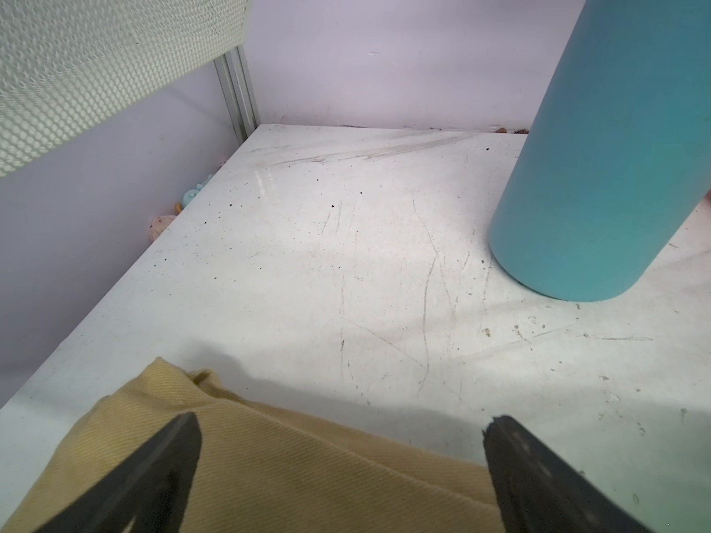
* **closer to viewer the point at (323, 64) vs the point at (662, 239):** point at (662, 239)
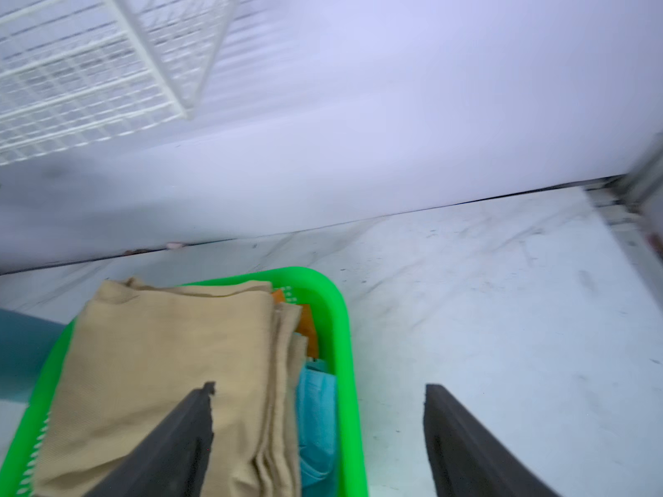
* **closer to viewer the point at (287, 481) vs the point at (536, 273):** point at (287, 481)
